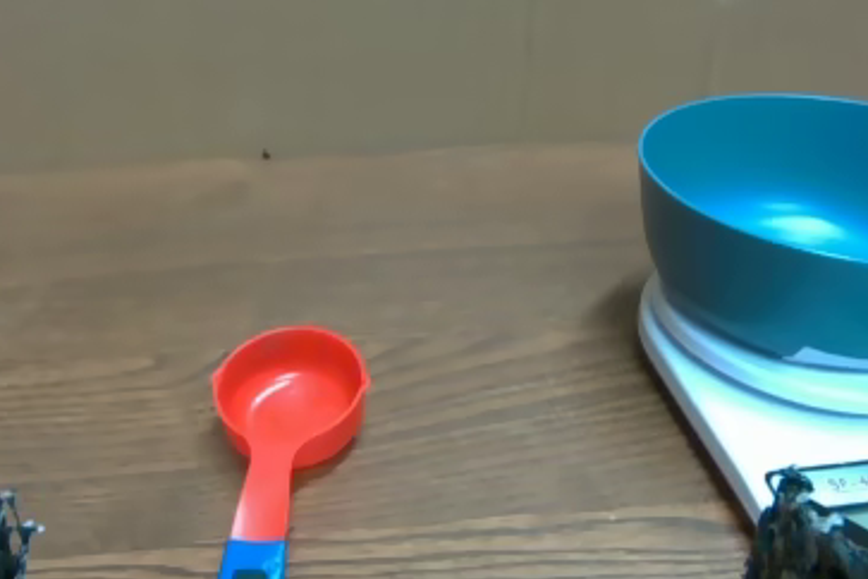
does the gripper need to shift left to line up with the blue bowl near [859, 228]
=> no
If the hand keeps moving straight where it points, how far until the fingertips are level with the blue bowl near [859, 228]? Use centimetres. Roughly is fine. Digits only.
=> 29
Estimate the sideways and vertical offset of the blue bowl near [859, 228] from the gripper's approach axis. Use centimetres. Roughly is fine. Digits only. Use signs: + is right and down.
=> 24, 9
